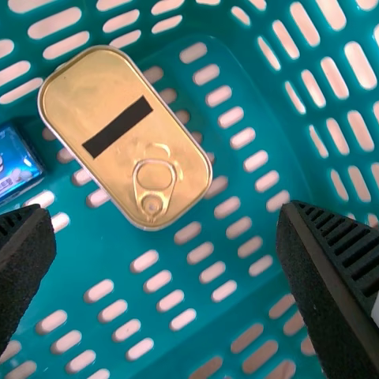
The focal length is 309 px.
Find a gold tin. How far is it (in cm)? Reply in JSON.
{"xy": [115, 118], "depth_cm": 16.6}
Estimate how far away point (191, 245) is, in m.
0.23
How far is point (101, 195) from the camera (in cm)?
21.3
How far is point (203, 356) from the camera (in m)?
0.21
